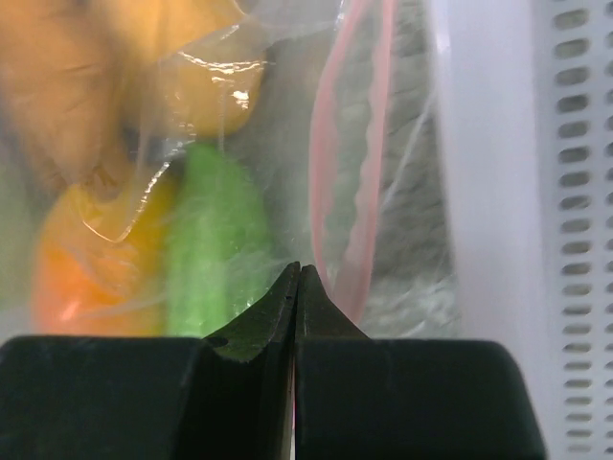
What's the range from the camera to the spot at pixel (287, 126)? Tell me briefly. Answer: 16.8cm, roughly.
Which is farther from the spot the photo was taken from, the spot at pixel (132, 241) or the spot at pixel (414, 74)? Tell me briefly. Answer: The spot at pixel (132, 241), it's more distant.
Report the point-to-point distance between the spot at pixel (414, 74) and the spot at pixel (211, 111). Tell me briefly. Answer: Around 8.9cm, point to point.
